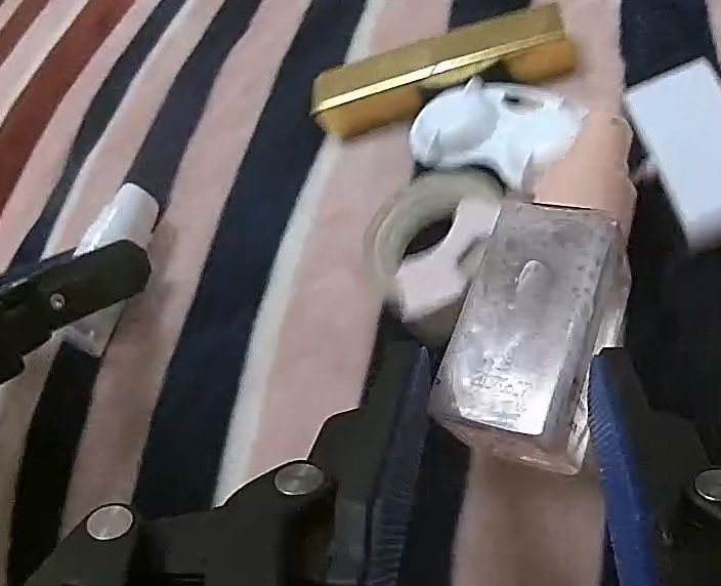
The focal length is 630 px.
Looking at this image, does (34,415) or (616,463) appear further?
(34,415)

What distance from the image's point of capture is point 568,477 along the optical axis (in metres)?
0.135

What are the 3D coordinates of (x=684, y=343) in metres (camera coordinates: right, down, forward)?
(0.076, 0.014, 0.136)

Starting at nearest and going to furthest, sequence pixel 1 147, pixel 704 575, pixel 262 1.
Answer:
pixel 704 575 < pixel 262 1 < pixel 1 147

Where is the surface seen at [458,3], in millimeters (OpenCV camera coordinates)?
(36, -113, 227)

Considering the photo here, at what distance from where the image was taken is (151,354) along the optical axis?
21.1 centimetres

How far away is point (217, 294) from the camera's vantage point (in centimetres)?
21.0

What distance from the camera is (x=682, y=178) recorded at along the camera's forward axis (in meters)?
0.143

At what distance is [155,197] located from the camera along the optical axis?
250 millimetres

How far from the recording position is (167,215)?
0.241 meters

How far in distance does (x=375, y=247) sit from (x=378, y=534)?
0.370 feet

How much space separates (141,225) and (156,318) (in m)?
0.033

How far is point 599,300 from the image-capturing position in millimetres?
121

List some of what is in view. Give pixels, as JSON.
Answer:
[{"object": "clear square bottle", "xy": [537, 326]}]

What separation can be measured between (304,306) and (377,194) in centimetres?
4.3

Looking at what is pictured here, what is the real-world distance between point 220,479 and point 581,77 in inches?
6.58

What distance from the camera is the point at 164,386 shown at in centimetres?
20.2

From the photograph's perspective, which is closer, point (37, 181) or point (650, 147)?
point (650, 147)
